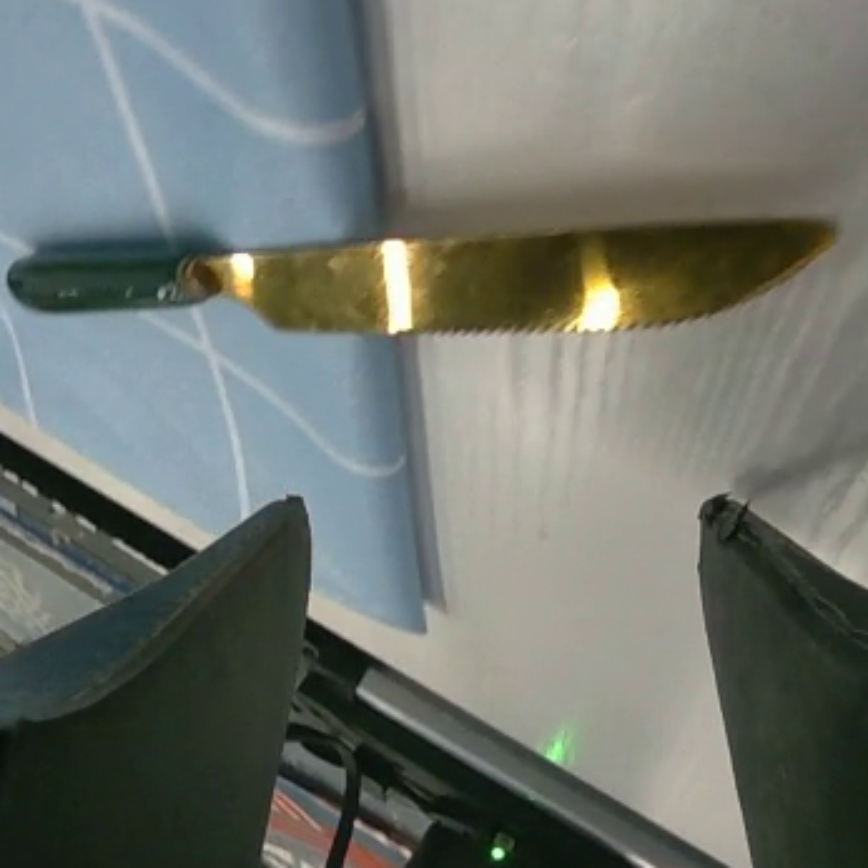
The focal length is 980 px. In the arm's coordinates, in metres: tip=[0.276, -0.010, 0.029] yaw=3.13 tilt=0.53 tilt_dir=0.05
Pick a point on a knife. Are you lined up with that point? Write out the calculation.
Knife: at (610, 279)
Spot straight below the gripper: (565, 419)
Offset right in the image: about 0.008 m
Offset up in the image: about 0.044 m
Image right, in the arm's axes = (cos(yaw), sin(yaw)) = (cos(3.13), sin(3.13)) = (-1.000, 0.012)
Image up, in the arm's axes = (-sin(yaw), cos(yaw)) = (-0.012, -1.000)
Move = offset right * image right + offset up * image up = 0.008 * (-1.000, 0.012) + 0.044 * (-0.012, -1.000) = (-0.009, -0.044) m
Target = tip + move = (0.276, -0.010) + (-0.009, -0.044) = (0.267, -0.054) m
Length of the move = sqrt((-0.009)^2 + (-0.044)^2) = 0.045 m
Lined up (within 0.02 m)? 0.045 >= 0.02, so no
